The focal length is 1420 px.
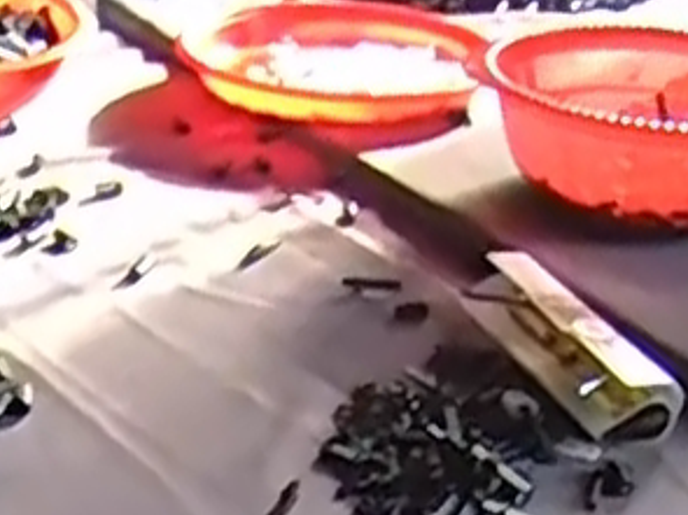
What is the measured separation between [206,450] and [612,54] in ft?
1.621

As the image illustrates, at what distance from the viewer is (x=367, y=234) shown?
925 millimetres

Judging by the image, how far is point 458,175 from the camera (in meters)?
1.035

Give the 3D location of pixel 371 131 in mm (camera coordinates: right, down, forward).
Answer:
(21, -95, 1065)

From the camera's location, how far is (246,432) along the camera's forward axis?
70.2 cm

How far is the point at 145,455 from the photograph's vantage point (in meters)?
0.677

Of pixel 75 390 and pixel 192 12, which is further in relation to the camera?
pixel 192 12

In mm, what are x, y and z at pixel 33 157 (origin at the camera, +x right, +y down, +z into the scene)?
(-221, -72, 1020)

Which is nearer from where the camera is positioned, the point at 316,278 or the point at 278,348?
the point at 278,348

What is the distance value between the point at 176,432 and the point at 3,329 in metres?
0.144

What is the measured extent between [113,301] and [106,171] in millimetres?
200

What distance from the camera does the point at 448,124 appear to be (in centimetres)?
110.0

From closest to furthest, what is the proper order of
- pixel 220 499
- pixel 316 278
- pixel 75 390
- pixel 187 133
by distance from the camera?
pixel 220 499, pixel 75 390, pixel 316 278, pixel 187 133

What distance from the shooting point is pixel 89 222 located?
3.013 ft

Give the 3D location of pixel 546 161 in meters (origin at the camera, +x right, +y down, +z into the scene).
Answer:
(0.128, -0.060, 0.891)

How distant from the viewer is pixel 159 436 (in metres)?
0.693

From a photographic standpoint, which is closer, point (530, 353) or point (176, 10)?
point (530, 353)

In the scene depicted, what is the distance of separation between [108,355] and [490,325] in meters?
0.208

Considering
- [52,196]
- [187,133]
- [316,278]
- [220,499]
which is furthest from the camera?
[187,133]

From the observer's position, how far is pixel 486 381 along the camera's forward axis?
0.762 metres

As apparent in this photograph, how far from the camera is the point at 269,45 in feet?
4.089

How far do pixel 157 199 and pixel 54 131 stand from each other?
6.01 inches

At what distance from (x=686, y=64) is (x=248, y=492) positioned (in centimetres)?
53.7
